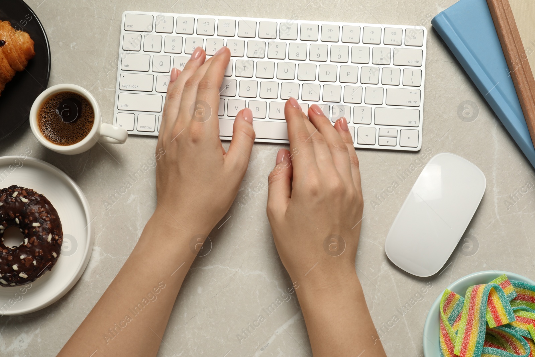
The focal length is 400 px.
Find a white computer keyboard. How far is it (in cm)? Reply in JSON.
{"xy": [280, 73], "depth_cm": 37.5}
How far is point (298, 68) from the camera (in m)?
0.375
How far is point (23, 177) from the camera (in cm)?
38.0
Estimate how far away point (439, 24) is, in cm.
38.4
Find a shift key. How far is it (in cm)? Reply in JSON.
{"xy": [139, 102], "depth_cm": 37.5}
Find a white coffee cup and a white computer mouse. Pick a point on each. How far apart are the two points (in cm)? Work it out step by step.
White coffee cup: at (95, 131), depth ≈ 34.3 cm
White computer mouse: at (435, 214), depth ≈ 36.1 cm
Offset in the image plane ≈ 30.5 cm
Depth offset = 36.1 - 34.3 = 1.8 cm
Distance = sqrt(offset in the image plane^2 + depth offset^2) = sqrt(30.5^2 + 1.8^2) = 30.6 cm
